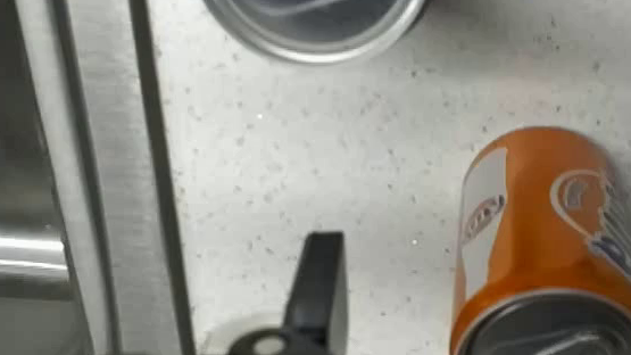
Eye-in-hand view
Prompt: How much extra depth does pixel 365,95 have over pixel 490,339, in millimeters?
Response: Roughly 90 mm farther from the camera.

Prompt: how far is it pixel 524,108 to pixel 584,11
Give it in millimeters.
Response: roughly 40 mm

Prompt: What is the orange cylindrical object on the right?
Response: A soda can.

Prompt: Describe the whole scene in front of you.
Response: I'm looking down at a pale, speckled countertop with an orange soda can on the right and the silver round end of another can cut off at the top. A strip of brushed metal runs along the left side, with a darker metallic area beyond it. A dark gripper finger reaches in from the bottom edge.

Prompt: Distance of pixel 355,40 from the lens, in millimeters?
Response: Close to 183 mm.

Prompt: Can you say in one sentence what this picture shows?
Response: It shows a close view of a speckled light counter with an orange soda can, part of another can, a metal edge on the left and a dark gripper finger at the bottom.

